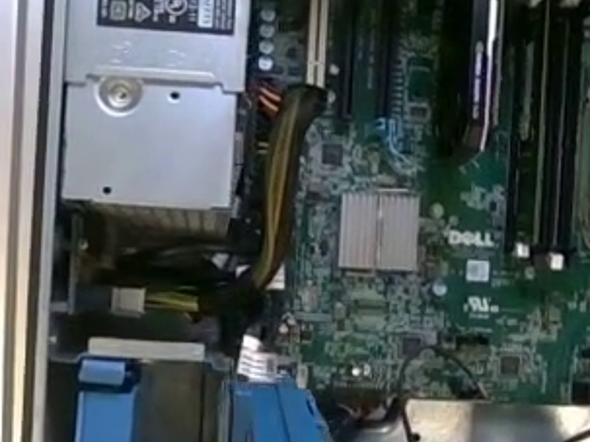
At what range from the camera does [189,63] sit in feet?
0.955

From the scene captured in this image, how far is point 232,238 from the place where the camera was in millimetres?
373

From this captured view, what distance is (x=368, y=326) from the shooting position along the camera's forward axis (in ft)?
1.438

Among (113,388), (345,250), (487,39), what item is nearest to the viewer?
(113,388)

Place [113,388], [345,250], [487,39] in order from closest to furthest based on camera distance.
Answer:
[113,388]
[487,39]
[345,250]

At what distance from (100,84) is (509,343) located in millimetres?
281

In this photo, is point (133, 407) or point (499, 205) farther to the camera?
point (499, 205)

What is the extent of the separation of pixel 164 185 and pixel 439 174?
21.1cm

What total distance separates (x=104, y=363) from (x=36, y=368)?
2.7 centimetres

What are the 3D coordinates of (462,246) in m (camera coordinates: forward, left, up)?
(0.450, -0.096, -0.016)

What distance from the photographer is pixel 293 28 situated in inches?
17.57

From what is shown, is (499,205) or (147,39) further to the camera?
(499,205)

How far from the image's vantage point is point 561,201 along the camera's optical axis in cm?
45.0

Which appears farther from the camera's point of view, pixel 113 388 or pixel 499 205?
pixel 499 205

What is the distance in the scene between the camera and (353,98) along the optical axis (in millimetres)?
450

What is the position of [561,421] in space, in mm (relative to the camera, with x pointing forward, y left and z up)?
(457, -159, -120)

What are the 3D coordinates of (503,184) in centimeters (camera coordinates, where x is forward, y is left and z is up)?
(45.7, -11.9, 2.0)

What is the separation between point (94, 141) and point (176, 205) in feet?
0.125

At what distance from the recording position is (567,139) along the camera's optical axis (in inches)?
17.99

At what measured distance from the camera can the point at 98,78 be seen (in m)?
0.287

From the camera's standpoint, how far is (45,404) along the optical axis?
0.268m

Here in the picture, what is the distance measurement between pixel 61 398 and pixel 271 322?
0.420 feet
